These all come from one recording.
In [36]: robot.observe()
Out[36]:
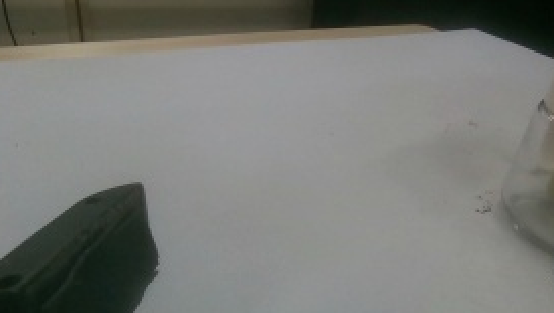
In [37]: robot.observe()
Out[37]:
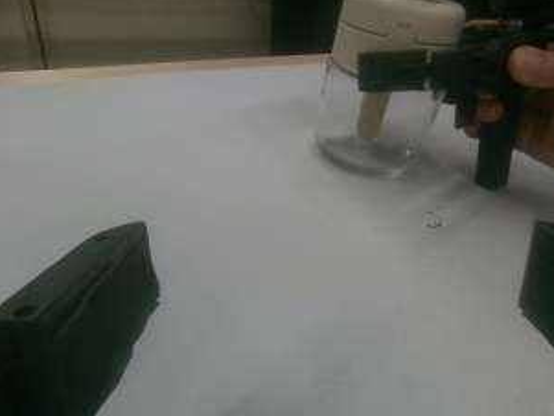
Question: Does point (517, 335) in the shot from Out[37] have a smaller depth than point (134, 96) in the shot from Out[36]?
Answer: yes

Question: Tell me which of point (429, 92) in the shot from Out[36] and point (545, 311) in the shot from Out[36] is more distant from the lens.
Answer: point (429, 92) in the shot from Out[36]

